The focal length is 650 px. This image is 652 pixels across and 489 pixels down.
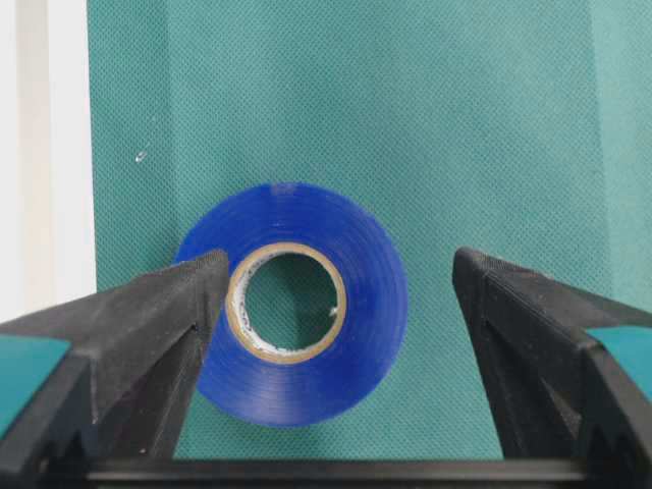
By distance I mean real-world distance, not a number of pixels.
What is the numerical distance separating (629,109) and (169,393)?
0.173 meters

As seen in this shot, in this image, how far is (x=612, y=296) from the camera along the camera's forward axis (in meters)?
0.208

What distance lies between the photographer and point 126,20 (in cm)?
22.5

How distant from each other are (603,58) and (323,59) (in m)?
0.093

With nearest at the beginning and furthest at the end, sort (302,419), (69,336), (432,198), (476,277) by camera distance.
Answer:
(69,336)
(476,277)
(302,419)
(432,198)

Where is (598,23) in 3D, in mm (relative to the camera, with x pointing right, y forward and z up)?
(95, 216, 72)

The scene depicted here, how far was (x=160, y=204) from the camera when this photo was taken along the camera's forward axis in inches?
8.64

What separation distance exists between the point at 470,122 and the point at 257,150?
0.072 m

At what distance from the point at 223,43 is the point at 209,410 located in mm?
124

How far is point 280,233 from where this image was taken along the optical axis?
0.199 meters

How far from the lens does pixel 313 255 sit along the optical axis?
0.199 m

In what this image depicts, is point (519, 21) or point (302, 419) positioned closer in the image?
point (302, 419)

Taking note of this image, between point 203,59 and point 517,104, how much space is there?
0.352 ft

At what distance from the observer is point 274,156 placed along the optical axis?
219mm

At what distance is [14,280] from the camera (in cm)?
21.8

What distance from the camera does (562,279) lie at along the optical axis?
0.210 m

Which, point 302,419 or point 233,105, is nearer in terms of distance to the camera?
point 302,419

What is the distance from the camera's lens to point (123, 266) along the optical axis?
0.218 metres

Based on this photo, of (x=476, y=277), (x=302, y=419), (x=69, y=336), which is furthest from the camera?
(x=302, y=419)

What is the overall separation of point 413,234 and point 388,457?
0.072m

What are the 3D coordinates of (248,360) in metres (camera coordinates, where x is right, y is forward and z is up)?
(-0.020, 0.196, -0.036)

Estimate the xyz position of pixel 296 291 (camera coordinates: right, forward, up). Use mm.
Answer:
(-6, 214, -17)

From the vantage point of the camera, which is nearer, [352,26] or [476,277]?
[476,277]
